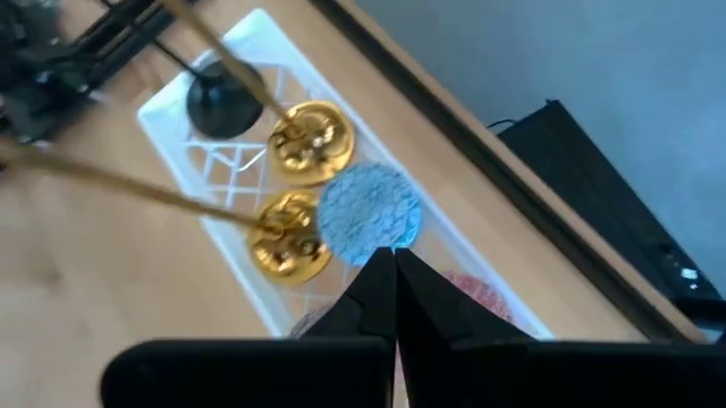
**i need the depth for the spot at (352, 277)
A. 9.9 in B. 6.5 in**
A.

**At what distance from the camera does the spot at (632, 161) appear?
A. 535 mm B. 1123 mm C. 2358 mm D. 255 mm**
B.

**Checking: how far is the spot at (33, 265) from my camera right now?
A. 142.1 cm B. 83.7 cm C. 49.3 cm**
C.

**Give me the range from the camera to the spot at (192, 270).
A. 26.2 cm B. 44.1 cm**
B.

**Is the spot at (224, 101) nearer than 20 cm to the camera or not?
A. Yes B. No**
B.

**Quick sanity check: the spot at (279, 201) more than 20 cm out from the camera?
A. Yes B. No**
A.

